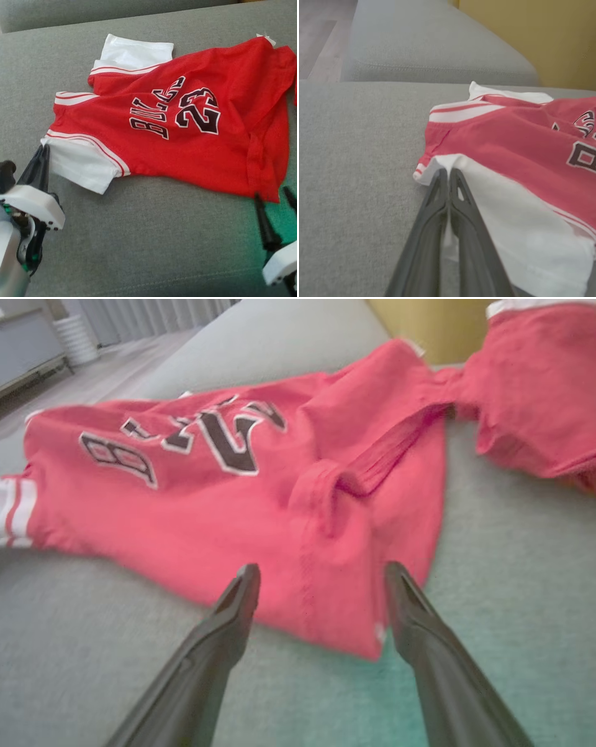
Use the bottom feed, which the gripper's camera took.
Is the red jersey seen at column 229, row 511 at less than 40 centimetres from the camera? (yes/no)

Yes

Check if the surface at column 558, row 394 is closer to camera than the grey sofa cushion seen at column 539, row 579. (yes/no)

No

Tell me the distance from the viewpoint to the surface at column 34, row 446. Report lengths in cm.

26.9

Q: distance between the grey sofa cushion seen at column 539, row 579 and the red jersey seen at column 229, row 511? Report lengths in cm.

17.3

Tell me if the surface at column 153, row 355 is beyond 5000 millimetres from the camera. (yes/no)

No

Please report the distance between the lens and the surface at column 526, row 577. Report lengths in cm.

14.1

